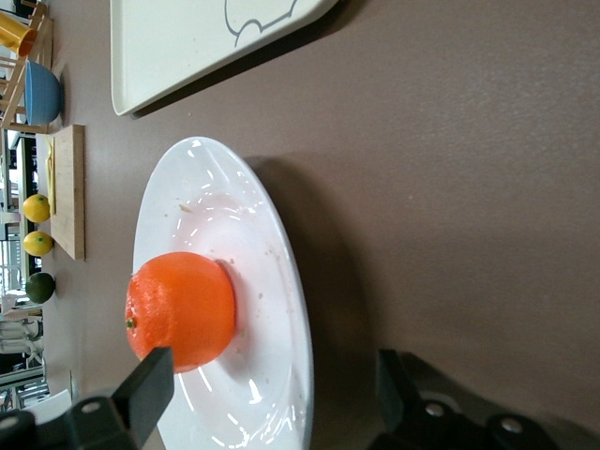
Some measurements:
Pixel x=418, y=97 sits 13.9 cm from the camera.
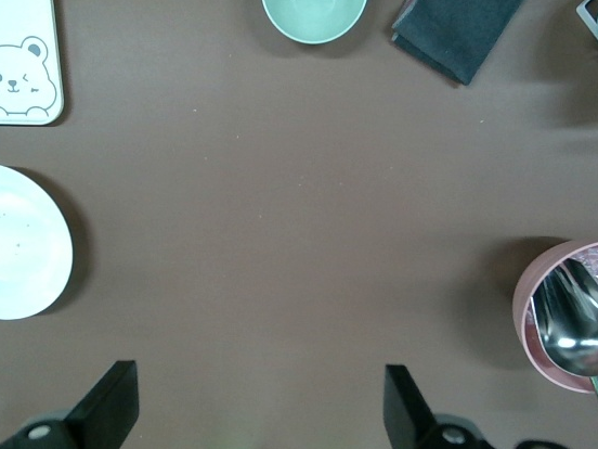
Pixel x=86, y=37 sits 53.0 cm from the camera.
